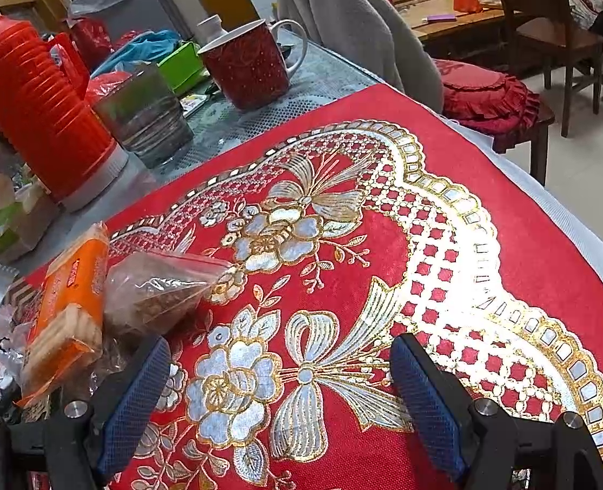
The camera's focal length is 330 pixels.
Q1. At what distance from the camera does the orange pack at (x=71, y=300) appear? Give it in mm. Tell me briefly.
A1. Around 131 millimetres.

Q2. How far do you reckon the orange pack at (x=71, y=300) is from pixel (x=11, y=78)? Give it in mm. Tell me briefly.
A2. About 372 millimetres, straight-line.

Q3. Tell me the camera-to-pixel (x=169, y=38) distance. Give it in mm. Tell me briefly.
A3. Estimated at 1196 millimetres.

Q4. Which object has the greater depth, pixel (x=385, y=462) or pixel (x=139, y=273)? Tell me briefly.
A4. Pixel (x=139, y=273) is further.

